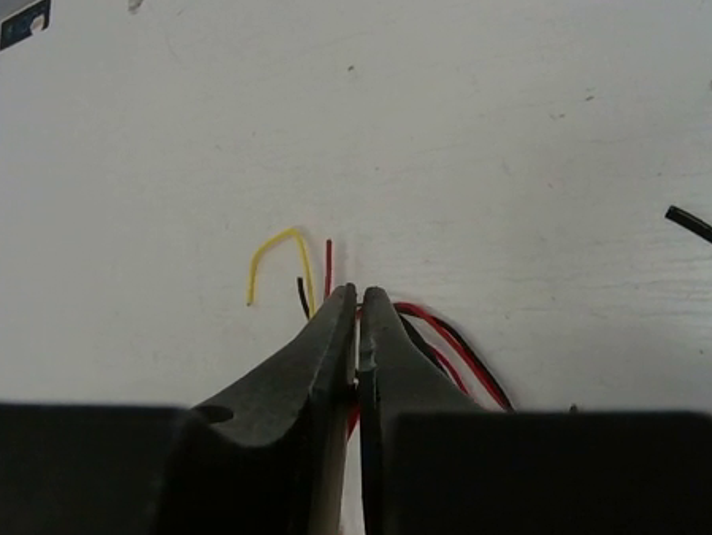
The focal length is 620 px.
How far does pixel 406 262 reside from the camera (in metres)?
0.347

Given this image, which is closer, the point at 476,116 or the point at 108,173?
the point at 476,116

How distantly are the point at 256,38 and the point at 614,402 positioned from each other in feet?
1.090

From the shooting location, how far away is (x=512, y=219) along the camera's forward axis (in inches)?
12.18

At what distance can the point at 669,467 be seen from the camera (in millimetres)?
33

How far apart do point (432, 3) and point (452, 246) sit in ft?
0.464

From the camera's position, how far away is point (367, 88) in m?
0.373

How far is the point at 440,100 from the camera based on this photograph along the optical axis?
1.116 ft

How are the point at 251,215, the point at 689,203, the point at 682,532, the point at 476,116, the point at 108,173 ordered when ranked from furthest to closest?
the point at 108,173 > the point at 251,215 > the point at 476,116 > the point at 689,203 > the point at 682,532

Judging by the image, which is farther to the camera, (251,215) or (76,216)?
(76,216)

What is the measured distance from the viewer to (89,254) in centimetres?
54.9

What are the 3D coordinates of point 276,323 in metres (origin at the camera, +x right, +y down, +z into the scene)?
(-0.051, 0.035, 0.405)

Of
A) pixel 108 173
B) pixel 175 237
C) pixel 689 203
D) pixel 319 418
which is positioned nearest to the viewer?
pixel 319 418

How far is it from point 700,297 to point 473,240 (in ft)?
0.364

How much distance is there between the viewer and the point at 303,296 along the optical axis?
389 millimetres

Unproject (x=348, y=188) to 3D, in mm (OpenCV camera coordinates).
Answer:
(-5, -48, 376)

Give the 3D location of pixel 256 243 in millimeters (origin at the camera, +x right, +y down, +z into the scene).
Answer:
(-67, -16, 422)

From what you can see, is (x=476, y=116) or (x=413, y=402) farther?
(x=476, y=116)

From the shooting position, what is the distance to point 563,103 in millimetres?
296

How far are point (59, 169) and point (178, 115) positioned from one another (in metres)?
0.180

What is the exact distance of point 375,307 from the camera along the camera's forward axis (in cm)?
13.0

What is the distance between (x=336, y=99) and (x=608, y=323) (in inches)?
8.34

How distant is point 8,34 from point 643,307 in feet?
2.335
